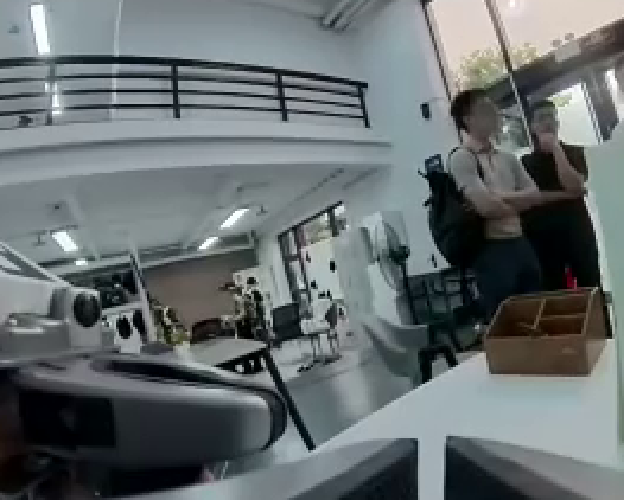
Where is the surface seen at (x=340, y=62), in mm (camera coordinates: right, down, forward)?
(311, -2793, 5067)

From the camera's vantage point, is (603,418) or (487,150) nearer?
(603,418)

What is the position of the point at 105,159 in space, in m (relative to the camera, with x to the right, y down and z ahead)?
(-1.960, -0.824, 3.316)

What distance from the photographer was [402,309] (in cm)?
431.2

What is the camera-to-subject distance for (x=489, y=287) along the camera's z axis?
1.535 meters

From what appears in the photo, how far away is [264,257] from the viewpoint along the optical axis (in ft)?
22.081

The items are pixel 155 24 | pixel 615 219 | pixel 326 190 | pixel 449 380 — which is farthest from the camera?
pixel 326 190

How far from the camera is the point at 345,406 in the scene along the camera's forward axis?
2930 millimetres

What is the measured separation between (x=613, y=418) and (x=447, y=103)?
442.5cm

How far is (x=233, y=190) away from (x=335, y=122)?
1.710 metres

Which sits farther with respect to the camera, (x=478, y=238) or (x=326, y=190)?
(x=326, y=190)

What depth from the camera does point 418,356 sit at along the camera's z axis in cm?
128.3

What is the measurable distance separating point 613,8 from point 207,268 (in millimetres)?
7027

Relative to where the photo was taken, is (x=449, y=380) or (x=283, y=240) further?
(x=283, y=240)

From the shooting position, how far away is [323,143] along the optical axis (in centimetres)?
442.1

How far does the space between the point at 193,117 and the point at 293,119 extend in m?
1.215

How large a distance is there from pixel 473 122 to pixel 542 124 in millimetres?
518

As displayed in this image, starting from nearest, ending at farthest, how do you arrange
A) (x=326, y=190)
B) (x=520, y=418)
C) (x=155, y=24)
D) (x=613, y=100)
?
(x=520, y=418) → (x=613, y=100) → (x=155, y=24) → (x=326, y=190)

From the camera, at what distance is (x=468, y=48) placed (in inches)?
149.70

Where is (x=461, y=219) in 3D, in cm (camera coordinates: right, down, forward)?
(70.3, -15.4, 159.9)

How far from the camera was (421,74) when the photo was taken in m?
4.180

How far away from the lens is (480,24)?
11.801 feet

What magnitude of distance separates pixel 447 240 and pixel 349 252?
3683mm
